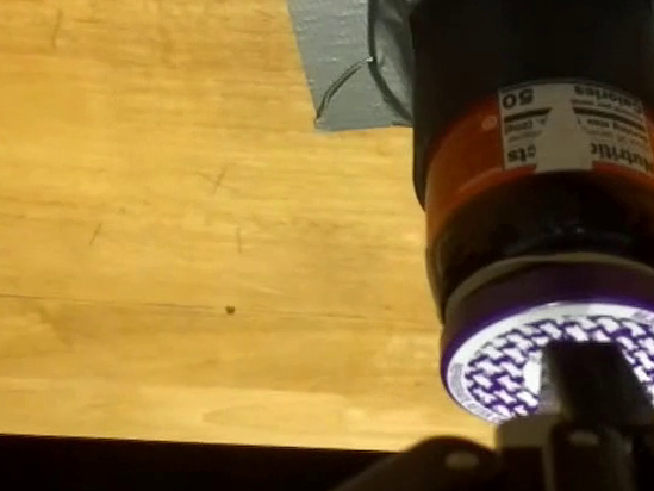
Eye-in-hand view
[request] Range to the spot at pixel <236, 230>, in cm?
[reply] 41 centimetres
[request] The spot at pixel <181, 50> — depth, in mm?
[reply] 326 millimetres
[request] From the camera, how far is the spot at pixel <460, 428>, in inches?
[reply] 21 inches
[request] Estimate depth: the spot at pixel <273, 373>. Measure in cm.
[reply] 50 centimetres
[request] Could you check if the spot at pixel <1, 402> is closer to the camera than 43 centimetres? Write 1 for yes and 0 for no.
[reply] 0
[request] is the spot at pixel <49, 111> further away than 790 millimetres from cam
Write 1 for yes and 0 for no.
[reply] 0
